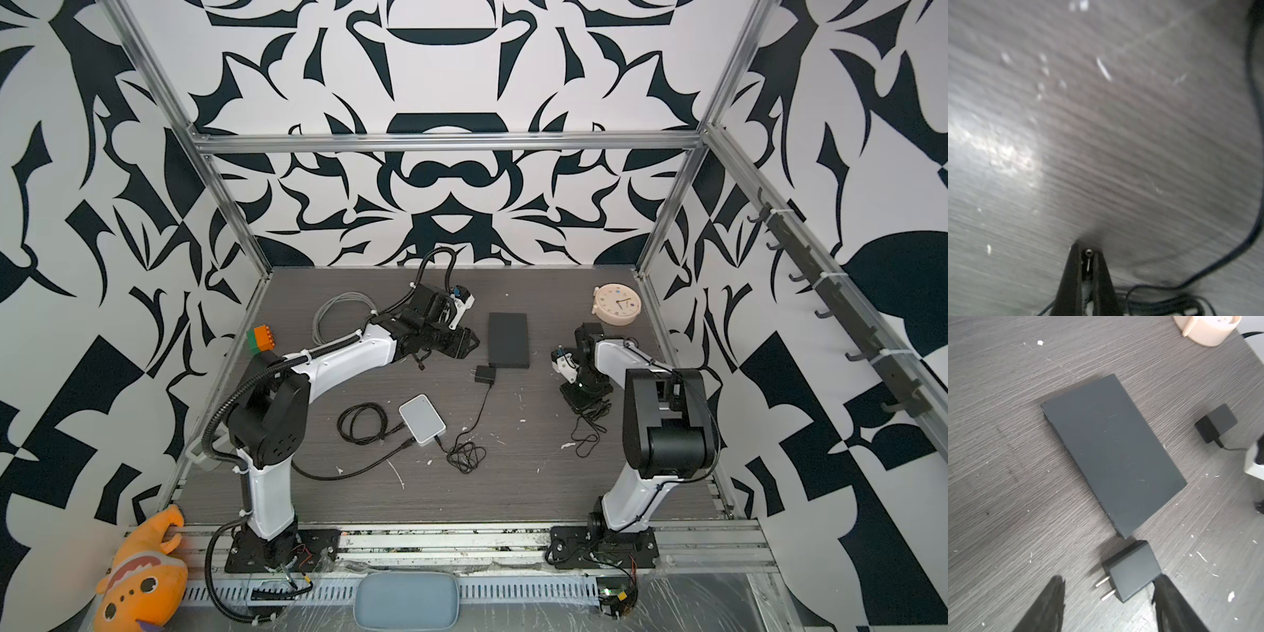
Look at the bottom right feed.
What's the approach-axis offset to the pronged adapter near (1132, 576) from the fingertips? 0.063 m
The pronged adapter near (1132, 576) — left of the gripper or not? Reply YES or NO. NO
